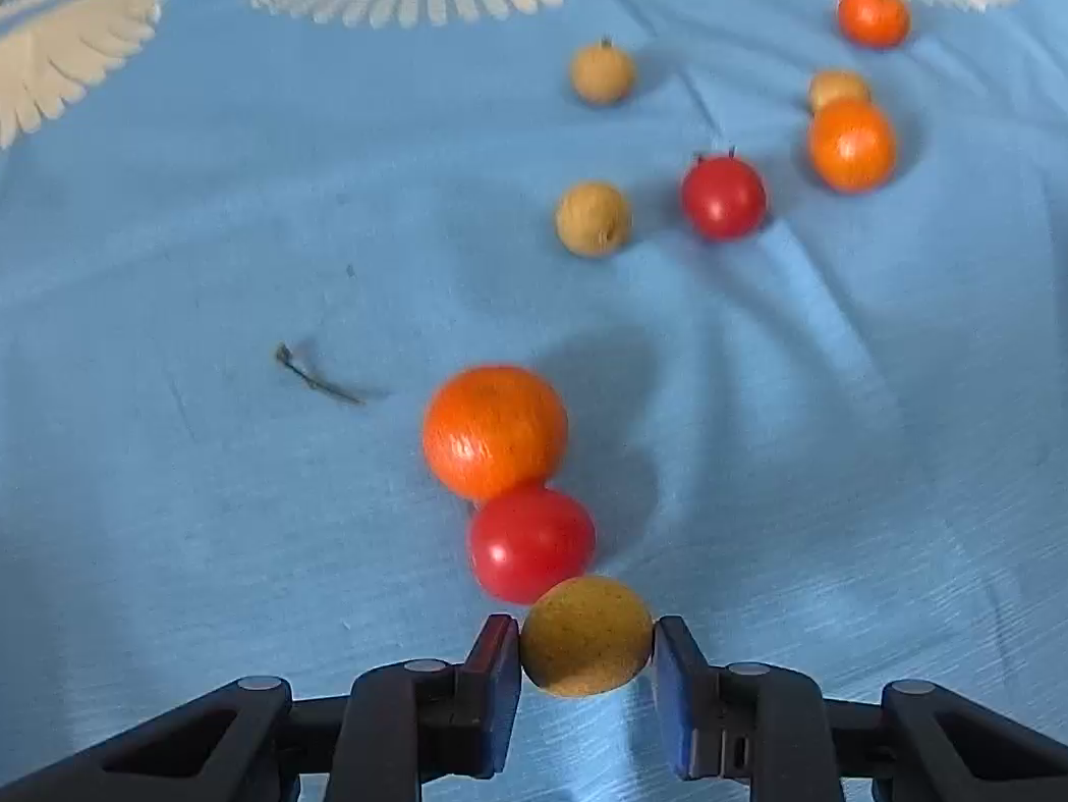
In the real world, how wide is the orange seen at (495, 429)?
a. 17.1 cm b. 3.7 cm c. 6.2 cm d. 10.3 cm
b
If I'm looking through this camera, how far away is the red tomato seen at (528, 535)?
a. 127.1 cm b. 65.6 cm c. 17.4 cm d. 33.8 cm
c
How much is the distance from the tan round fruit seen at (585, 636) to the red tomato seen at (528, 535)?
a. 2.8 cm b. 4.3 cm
b
